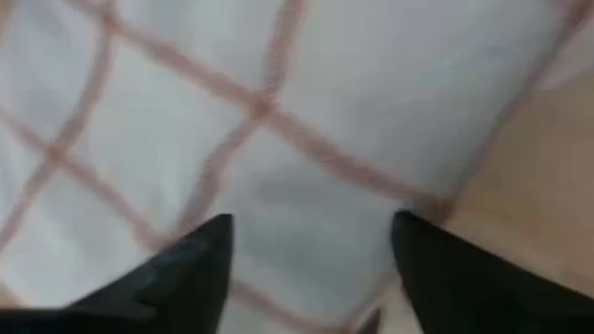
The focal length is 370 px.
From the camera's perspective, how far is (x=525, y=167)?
146mm

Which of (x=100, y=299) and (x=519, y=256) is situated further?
(x=519, y=256)

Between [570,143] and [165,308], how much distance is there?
0.150m

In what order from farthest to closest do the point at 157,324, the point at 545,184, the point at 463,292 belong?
the point at 545,184, the point at 463,292, the point at 157,324

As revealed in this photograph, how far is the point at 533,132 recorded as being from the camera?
14.2cm

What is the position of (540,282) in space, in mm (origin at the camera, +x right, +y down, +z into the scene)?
(43, 20, 65)

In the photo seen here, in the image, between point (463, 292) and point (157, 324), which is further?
point (463, 292)

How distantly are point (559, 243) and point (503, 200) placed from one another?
0.026m

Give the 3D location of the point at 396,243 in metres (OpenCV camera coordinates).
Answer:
(0.029, 0.022, 0.107)

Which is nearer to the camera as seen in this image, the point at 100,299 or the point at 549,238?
the point at 100,299

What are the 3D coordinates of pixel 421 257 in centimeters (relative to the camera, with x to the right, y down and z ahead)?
(3.0, 2.1, 8.9)

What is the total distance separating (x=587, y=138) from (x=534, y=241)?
44 millimetres

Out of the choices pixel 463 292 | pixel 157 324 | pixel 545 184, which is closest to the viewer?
pixel 157 324

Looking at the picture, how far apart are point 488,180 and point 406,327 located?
0.080 meters

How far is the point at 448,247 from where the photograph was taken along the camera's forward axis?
0.263ft

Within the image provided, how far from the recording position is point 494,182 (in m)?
0.151

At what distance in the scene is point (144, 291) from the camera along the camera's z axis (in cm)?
6.0

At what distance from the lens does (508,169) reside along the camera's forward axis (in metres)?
0.148

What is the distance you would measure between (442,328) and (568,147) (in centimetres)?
10.0

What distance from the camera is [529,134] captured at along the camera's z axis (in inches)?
5.61

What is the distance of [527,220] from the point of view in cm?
15.0

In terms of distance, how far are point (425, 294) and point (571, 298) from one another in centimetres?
3.2

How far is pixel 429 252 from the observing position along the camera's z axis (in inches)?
3.35
